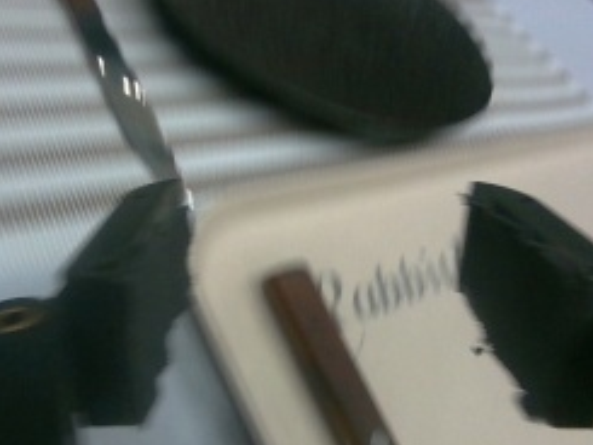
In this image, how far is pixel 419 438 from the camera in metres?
0.170

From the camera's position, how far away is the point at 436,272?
8.57 inches

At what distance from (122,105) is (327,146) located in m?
0.092

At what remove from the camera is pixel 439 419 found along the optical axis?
177 mm

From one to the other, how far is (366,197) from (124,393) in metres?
0.166

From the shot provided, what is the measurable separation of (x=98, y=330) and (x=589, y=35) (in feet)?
1.838

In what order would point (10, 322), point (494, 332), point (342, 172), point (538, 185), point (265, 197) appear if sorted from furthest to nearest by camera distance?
point (538, 185) > point (342, 172) > point (265, 197) > point (494, 332) > point (10, 322)

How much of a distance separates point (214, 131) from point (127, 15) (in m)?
0.079

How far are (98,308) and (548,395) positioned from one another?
0.066 meters

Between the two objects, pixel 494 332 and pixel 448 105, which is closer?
pixel 494 332

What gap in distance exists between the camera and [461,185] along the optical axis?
0.852ft

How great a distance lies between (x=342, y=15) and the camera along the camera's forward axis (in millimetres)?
307

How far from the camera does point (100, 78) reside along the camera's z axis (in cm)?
20.8

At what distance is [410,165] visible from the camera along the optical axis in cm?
23.6

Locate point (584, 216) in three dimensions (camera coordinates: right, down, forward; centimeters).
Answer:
(15.6, -0.4, 29.0)

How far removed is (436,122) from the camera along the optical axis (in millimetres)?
252

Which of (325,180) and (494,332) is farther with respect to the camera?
(325,180)

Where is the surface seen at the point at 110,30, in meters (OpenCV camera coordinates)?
(-0.084, -0.087, 0.230)

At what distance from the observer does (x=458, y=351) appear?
19.8 cm

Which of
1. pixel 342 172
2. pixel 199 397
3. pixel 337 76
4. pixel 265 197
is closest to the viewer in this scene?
pixel 199 397

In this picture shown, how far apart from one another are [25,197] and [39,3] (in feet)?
0.353

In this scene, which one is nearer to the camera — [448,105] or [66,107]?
[66,107]

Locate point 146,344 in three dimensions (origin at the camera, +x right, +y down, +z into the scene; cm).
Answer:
(-2.2, 1.8, 7.6)
